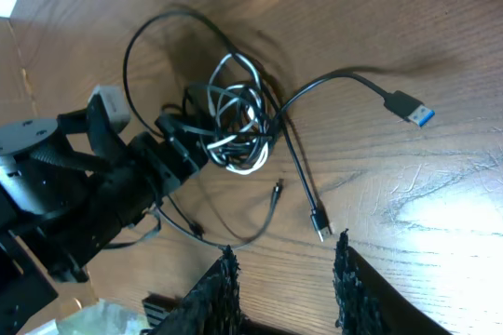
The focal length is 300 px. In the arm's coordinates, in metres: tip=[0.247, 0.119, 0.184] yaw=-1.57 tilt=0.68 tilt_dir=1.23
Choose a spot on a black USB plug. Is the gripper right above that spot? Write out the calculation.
Black USB plug: at (401, 103)
Going straight down, the gripper lands at: (423, 168)
Offset right in the image: about -0.020 m
Offset up in the image: about 0.052 m
Image right, in the arm's axes = (cos(yaw), sin(yaw)) = (cos(-1.57), sin(-1.57)) = (0.001, -1.000)
Image up, in the arm's axes = (-sin(yaw), cos(yaw)) = (1.000, 0.001)
Move = offset right * image right + offset up * image up = -0.020 * (0.001, -1.000) + 0.052 * (1.000, 0.001) = (0.052, 0.020) m
Target = tip + move = (0.247, 0.119) + (0.052, 0.020) = (0.299, 0.139) m
Length of the move = sqrt(0.052^2 + 0.020^2) = 0.056 m
Lined up (within 0.02 m)? 0.056 >= 0.02, so no
